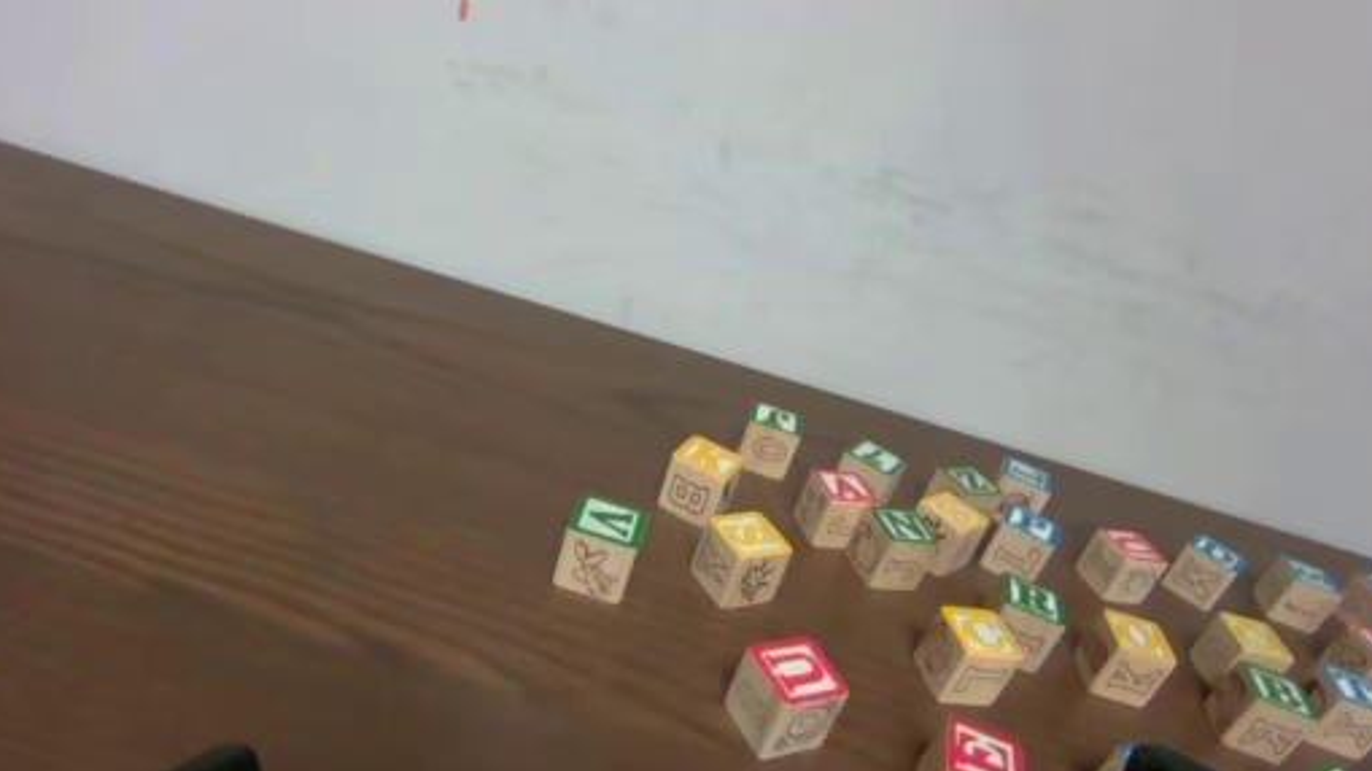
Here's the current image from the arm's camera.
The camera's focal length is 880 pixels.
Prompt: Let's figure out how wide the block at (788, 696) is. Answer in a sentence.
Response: For the block at (788, 696), the width is 4.2 cm.

